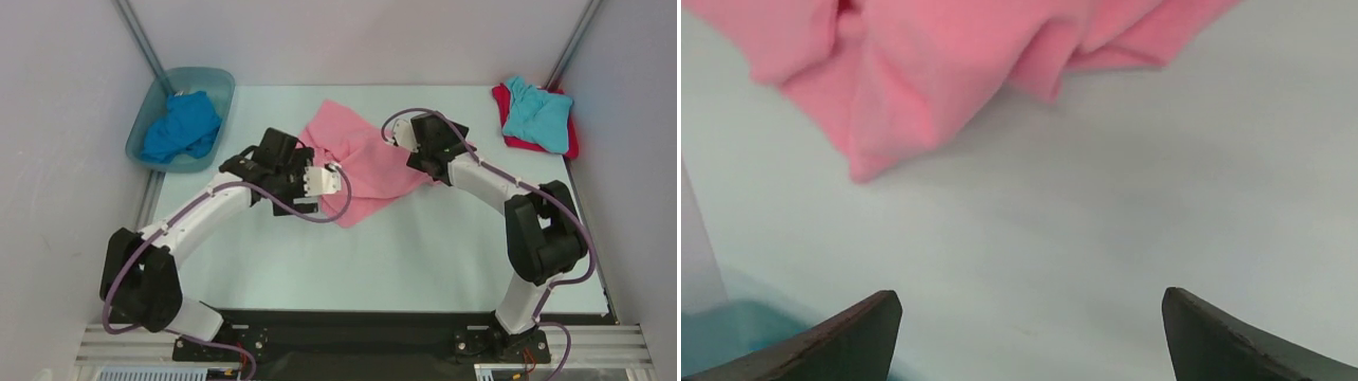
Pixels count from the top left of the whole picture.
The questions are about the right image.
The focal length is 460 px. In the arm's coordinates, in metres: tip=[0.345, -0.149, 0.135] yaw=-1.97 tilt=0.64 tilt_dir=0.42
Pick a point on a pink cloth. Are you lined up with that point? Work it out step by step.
Pink cloth: at (948, 45)
Going straight down, the gripper lands at: (1140, 191)
Error right in the image: about -0.061 m
Error up in the image: about 0.074 m
Image right, in the arm's axes = (cos(yaw), sin(yaw)) = (cos(-1.97), sin(-1.97)) = (-0.389, -0.921)
Image up, in the arm's axes = (-sin(yaw), cos(yaw)) = (0.921, -0.389)
Move = error right * image right + error up * image up = -0.061 * (-0.389, -0.921) + 0.074 * (0.921, -0.389) = (0.092, 0.027) m
Goal = tip + move = (0.345, -0.149) + (0.092, 0.027) = (0.437, -0.122) m
Length of the move = sqrt(0.092^2 + 0.027^2) = 0.096 m
Lined up (within 0.02 m)? 0.096 >= 0.02, so no
